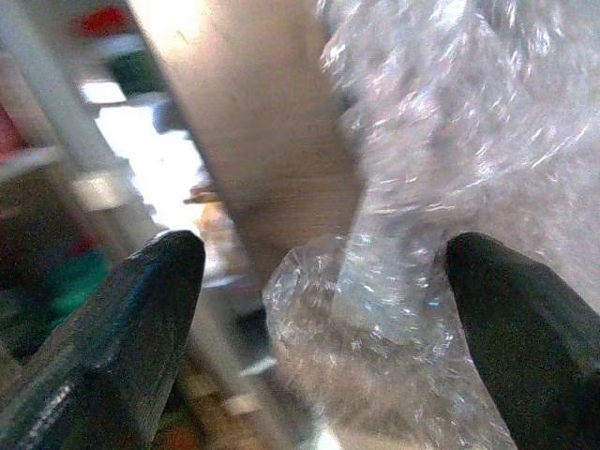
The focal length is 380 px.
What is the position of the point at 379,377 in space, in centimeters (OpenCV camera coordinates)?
(2.2, 4.4, 10.5)

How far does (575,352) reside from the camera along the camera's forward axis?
5.8cm

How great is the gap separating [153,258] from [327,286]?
0.171 feet

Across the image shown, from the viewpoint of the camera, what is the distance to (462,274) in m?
0.09

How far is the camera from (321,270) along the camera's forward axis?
112 millimetres

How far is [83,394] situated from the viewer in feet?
0.18

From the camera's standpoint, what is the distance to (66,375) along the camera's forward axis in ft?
0.18

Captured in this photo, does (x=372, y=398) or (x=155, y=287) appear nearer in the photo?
(x=155, y=287)

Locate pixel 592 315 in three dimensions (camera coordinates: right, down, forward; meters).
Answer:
(0.047, 0.016, 0.061)

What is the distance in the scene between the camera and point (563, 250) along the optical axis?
101mm

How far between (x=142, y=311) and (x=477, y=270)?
0.07m

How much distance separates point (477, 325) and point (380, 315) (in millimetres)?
26

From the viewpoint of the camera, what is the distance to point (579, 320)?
0.06 metres

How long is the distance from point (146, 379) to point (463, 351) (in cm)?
7.3

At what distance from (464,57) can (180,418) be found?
0.94 metres

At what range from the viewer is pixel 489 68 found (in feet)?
0.29

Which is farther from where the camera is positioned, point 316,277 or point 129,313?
point 316,277

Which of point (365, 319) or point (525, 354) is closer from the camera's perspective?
point (525, 354)

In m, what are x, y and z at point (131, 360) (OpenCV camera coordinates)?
(-0.027, 0.023, 0.061)

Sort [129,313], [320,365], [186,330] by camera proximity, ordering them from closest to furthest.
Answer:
[129,313]
[186,330]
[320,365]

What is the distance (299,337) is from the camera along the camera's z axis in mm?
111

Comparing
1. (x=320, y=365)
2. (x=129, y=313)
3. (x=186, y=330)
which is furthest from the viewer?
(x=320, y=365)

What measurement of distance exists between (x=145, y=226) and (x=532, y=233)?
1.601 feet
